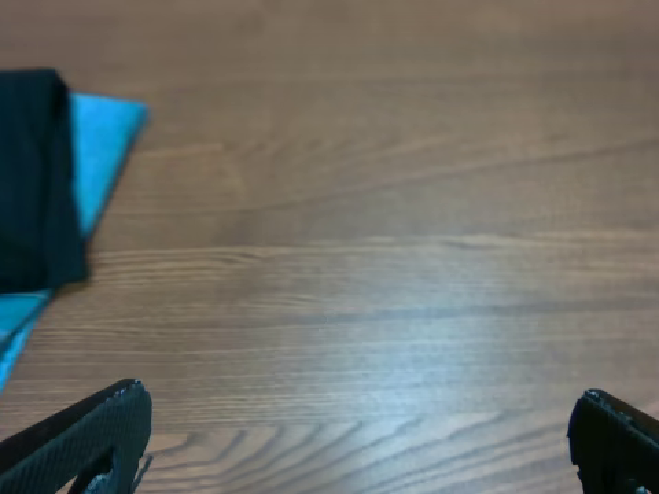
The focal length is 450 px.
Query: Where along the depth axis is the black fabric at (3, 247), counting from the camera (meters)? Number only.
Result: 0.346
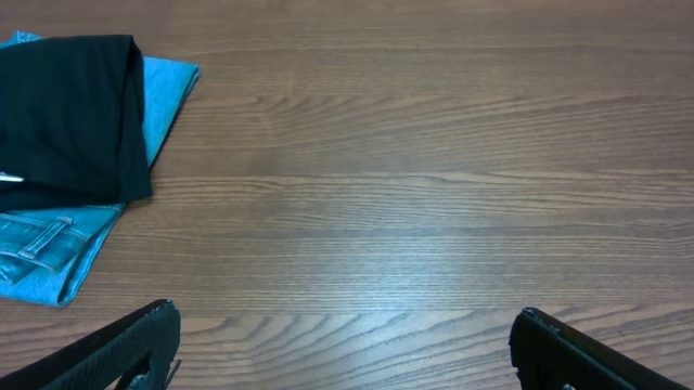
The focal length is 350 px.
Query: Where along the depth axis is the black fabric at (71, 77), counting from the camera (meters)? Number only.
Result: 0.379
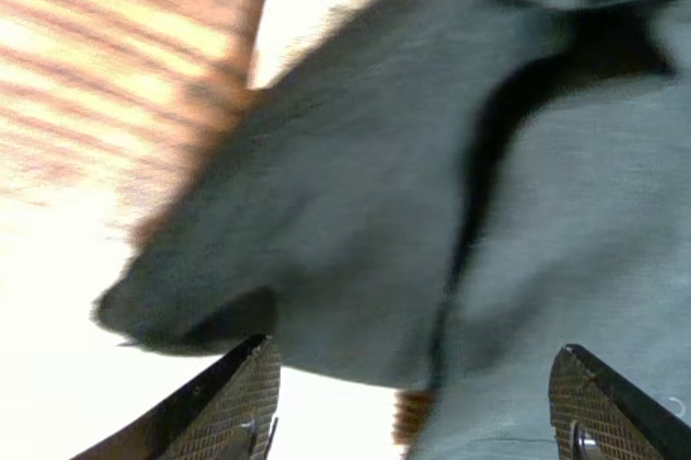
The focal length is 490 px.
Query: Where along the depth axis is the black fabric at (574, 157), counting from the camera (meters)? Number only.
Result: 0.143
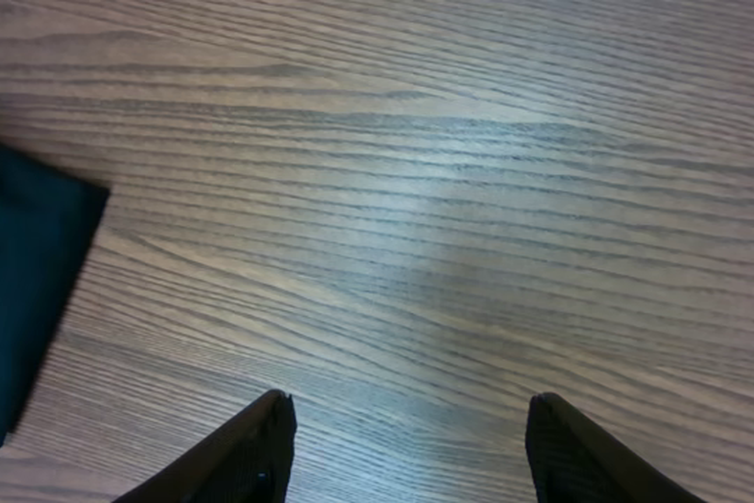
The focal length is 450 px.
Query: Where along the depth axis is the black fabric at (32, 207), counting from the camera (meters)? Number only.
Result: 0.273
